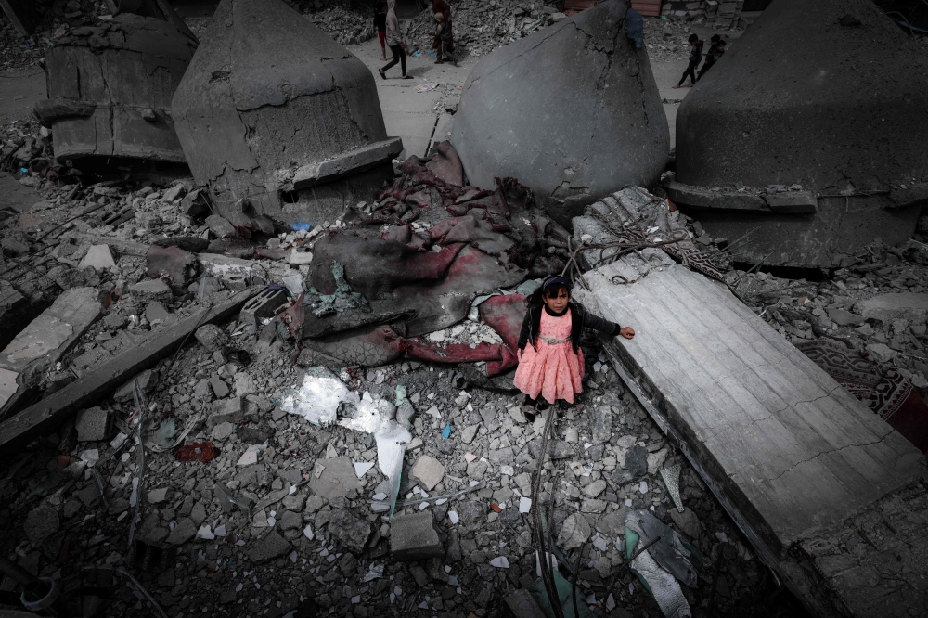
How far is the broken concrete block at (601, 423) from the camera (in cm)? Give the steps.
Endpoints: (601, 404), (602, 442)
Physical span: about 23.3 cm
Apparent span = sqrt((602 - 601)^2 + (442 - 404)^2) = 38 px
Focal length: about 430 px
Distance from the camera = focal length * physical span / apparent span = 430 * 23.3 / 38 = 263.7 cm
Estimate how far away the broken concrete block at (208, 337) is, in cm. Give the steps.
Endpoints: (201, 326), (220, 348)
Physical span: about 20.9 cm
Apparent span = sqrt((220 - 201)^2 + (348 - 326)^2) = 29 px
Distance from the camera = focal length * physical span / apparent span = 430 * 20.9 / 29 = 309.9 cm
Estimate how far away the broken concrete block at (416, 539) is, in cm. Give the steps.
Endpoints: (389, 544), (442, 544)
Physical span: about 25.4 cm
Apparent span = 442 - 389 = 53 px
Distance from the camera = focal length * physical span / apparent span = 430 * 25.4 / 53 = 206.1 cm
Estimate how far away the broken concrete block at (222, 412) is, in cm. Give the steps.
Endpoints: (206, 421), (242, 412)
Physical span: about 23.4 cm
Apparent span = sqrt((242 - 206)^2 + (421 - 412)^2) = 37 px
Distance from the camera = focal length * physical span / apparent span = 430 * 23.4 / 37 = 271.9 cm
